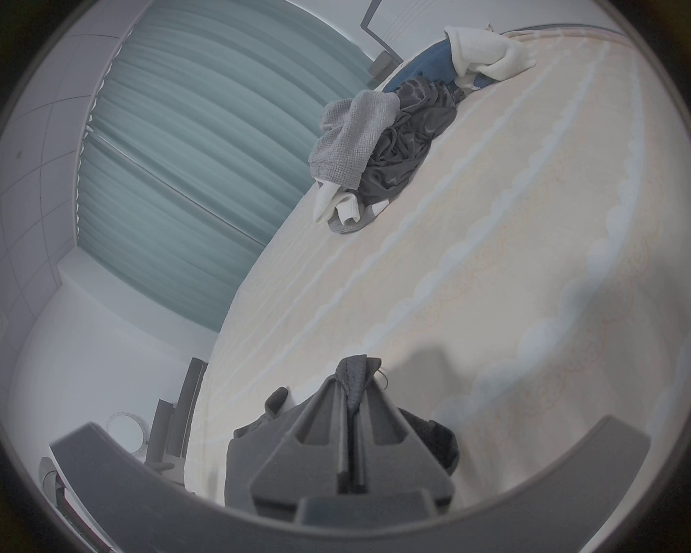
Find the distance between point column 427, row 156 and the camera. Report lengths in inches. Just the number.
8.5
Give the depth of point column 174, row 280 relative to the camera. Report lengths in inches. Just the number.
65.4
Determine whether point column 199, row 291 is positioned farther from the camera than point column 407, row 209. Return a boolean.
True
